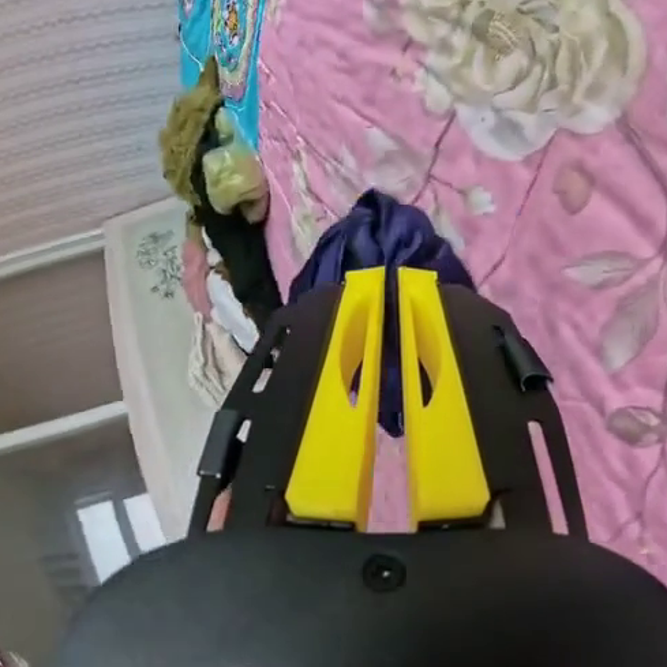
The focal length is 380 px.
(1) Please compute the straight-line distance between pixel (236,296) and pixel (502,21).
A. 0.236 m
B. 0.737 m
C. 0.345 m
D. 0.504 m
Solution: B
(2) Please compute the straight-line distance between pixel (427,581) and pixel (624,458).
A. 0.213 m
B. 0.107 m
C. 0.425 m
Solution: A
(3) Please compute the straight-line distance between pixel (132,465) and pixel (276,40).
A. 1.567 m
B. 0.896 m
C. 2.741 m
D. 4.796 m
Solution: A
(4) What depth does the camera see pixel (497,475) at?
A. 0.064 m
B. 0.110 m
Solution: A
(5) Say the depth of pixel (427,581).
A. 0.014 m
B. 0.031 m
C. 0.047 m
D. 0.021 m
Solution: C
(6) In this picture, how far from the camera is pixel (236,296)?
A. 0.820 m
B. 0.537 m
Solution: A
